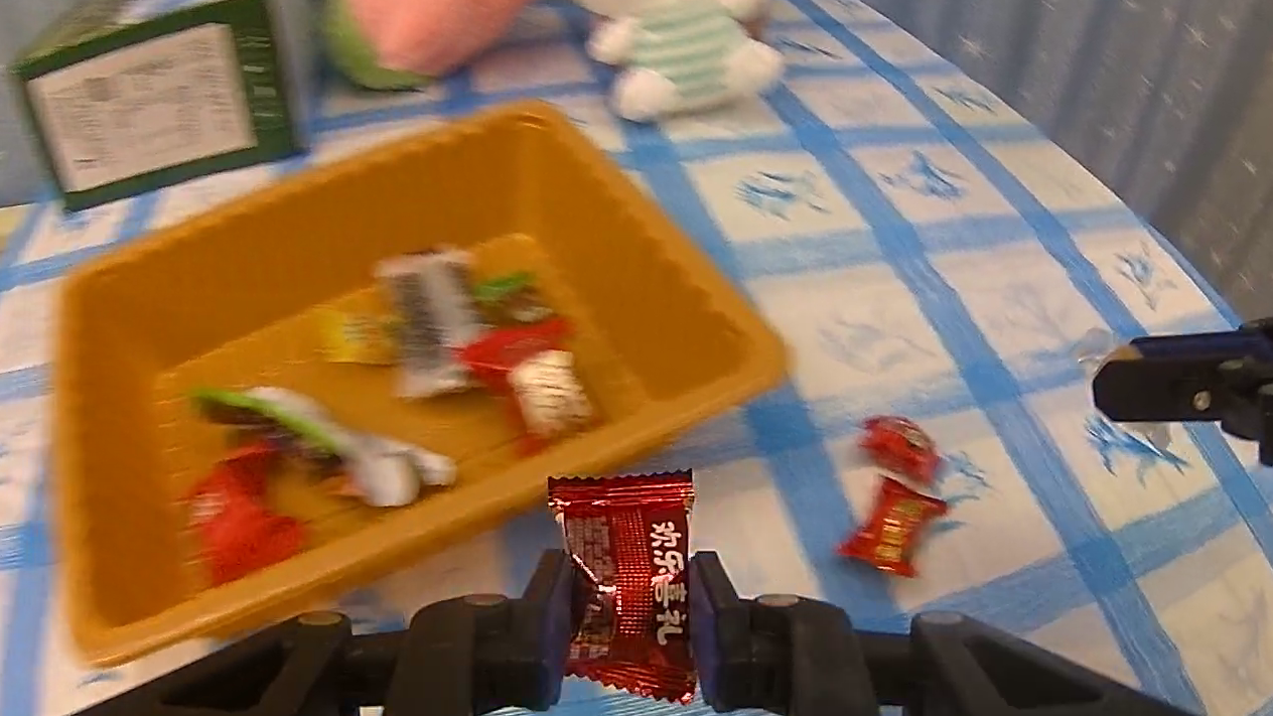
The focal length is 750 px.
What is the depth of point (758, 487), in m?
0.307
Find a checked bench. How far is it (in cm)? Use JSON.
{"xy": [1002, 231], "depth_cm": 43.0}
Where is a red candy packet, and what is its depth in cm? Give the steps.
Location: (625, 583)
Edge pixels: (621, 475), (624, 690)
Size in pixels = √((624 - 621)² + (690 - 475)²) = 215 px
Real size ≈ 4.5 cm
Distance = focal length · real size / size in pixels = 750 · 4.5 / 215 = 15.7 cm
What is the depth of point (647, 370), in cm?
33.3
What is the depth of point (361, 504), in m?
0.288
